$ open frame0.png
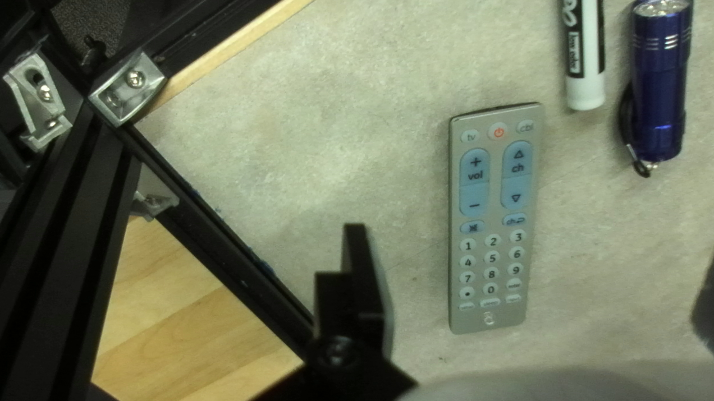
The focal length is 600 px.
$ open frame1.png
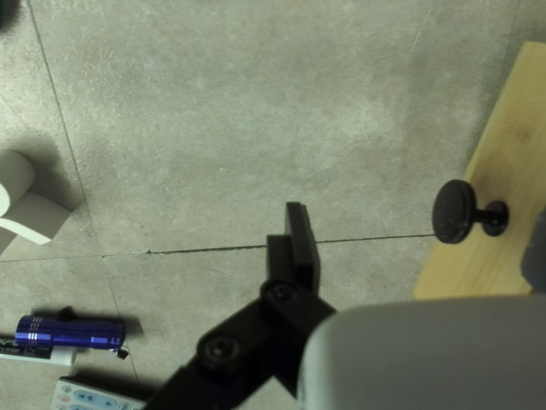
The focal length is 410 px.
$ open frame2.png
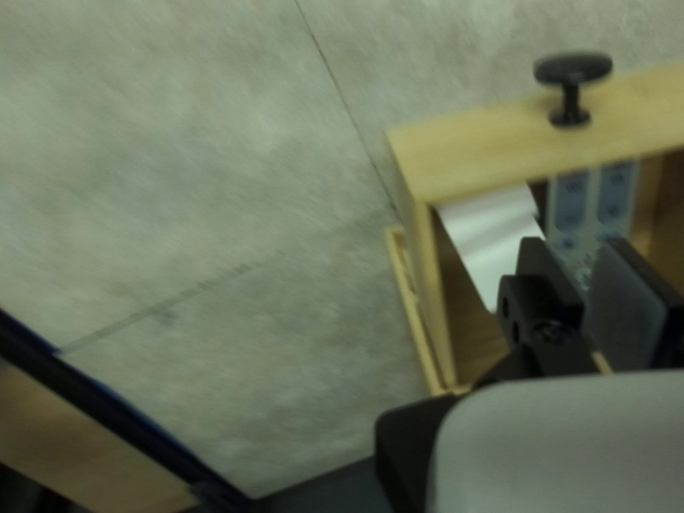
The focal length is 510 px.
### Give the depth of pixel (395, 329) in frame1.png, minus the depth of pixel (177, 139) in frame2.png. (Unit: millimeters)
-257

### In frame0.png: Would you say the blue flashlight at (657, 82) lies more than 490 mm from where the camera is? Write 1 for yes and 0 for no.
0

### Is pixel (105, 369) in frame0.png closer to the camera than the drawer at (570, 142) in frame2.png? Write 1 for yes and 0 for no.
0

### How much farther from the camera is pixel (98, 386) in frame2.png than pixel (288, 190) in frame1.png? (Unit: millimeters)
150

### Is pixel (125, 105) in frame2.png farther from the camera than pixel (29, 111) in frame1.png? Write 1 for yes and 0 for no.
1

